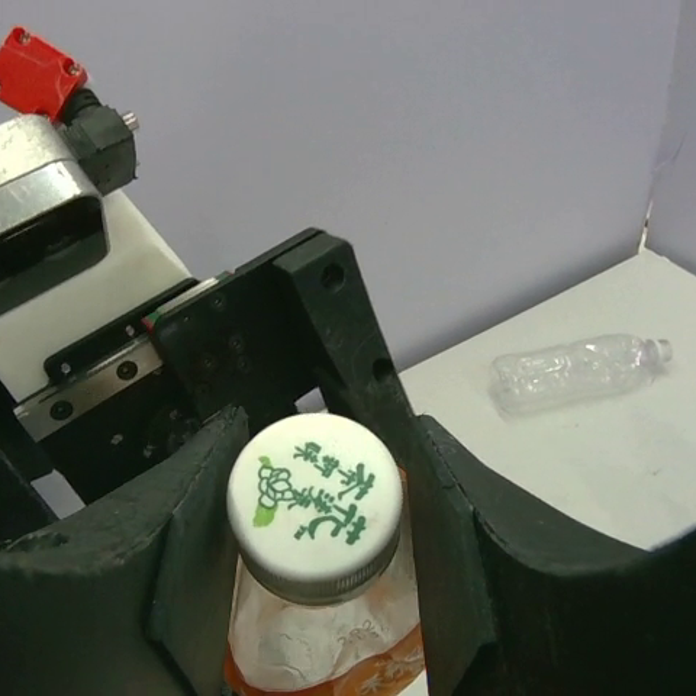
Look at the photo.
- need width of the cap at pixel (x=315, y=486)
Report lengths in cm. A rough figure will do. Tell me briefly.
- The width of the cap at pixel (x=315, y=486) is 3 cm.
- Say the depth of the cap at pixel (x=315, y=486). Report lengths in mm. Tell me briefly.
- The camera sees the cap at pixel (x=315, y=486) at a depth of 105 mm.
